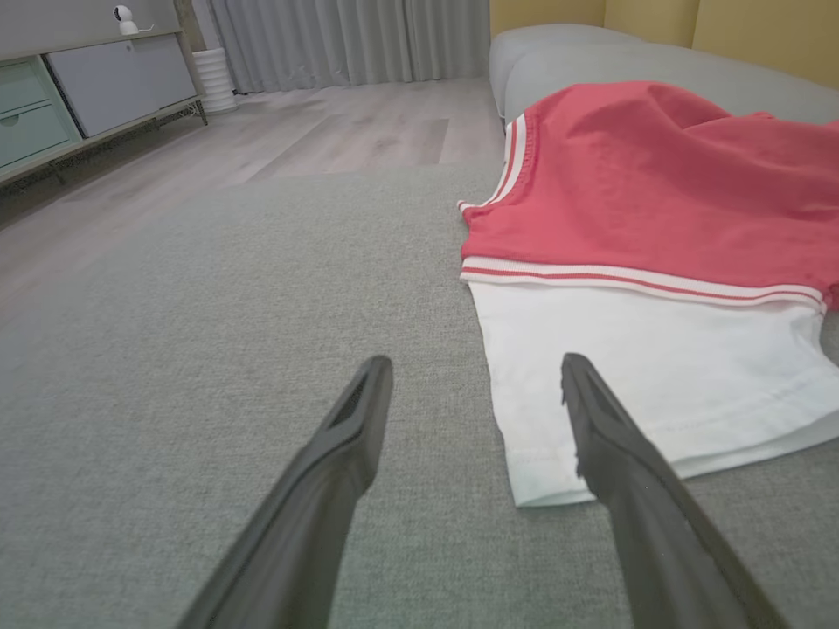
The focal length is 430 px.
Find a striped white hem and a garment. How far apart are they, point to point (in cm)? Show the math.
Striped white hem: pixel (484, 269), depth ≈ 22.5 cm
Garment: pixel (682, 224), depth ≈ 23.8 cm
Offset in the image plane ≈ 11.5 cm
Depth offset = 23.8 − 22.5 = 1.3 cm
Total distance = √(offset in the image plane² + depth offset²) = √(11.5² + 1.3²) = 11.6 cm
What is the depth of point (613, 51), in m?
1.05
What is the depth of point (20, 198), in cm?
162.9
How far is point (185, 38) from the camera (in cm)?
228.5
